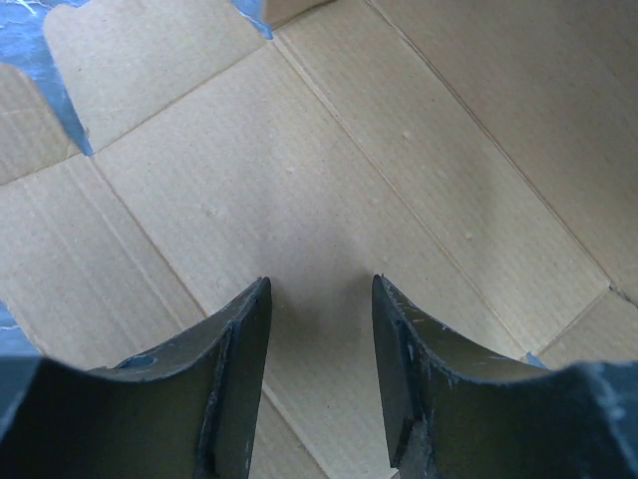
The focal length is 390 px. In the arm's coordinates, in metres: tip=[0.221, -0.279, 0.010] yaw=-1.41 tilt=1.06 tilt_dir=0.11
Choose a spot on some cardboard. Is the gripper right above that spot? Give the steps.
Cardboard: pixel (437, 145)
Going straight down, the gripper lands at: (318, 291)
Gap right in the picture ≈ 0.052 m
Gap up in the picture ≈ 0.062 m
Picture right, in the arm's axes = (cos(yaw), sin(yaw)) = (cos(-1.41), sin(-1.41)) = (0.160, -0.987)
Picture up, in the arm's axes = (-sin(yaw), cos(yaw)) = (0.987, 0.160)
Move = gap right × picture right + gap up × picture up = 0.052 × (0.160, -0.987) + 0.062 × (0.987, 0.160) = (0.070, -0.041) m
Target = tip + move = (0.221, -0.279) + (0.070, -0.041) = (0.291, -0.320) m
Length of the move = √(0.070² + (-0.041)²) = 0.081 m
Lined up (within 0.02 m)? 0.081 ≥ 0.02, so no
